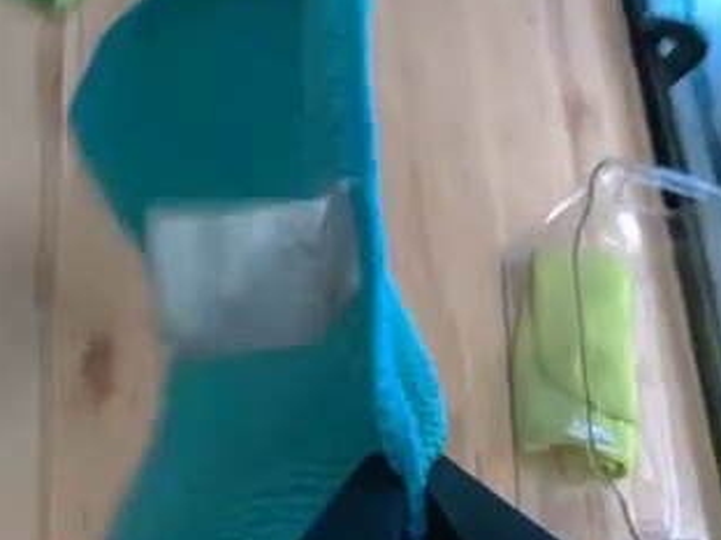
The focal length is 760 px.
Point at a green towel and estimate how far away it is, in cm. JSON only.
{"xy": [576, 416], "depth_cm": 52.9}
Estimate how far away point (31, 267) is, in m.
0.42
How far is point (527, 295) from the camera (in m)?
0.58
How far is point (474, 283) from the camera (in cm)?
55.7
